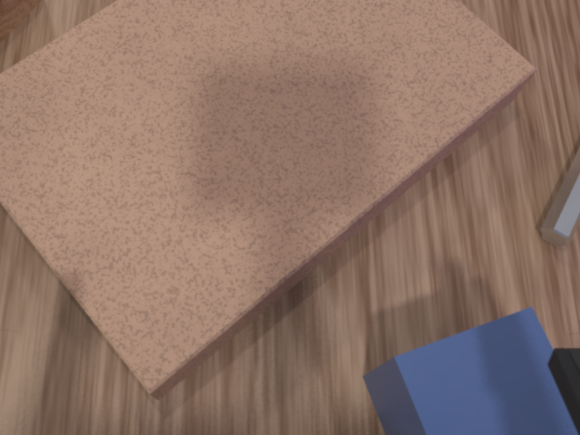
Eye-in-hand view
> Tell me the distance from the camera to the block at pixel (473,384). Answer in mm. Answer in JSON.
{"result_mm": 143}
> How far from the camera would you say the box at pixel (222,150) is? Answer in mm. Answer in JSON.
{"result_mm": 176}
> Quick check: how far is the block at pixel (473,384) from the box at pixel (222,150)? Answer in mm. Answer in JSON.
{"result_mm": 87}
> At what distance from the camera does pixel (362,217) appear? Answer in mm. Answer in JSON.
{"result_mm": 176}
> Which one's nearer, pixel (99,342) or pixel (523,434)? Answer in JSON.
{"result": "pixel (523,434)"}
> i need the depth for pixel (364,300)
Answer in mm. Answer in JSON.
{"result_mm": 186}
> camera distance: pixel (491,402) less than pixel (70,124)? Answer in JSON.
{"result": true}
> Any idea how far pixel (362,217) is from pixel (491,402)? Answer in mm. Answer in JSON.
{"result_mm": 58}
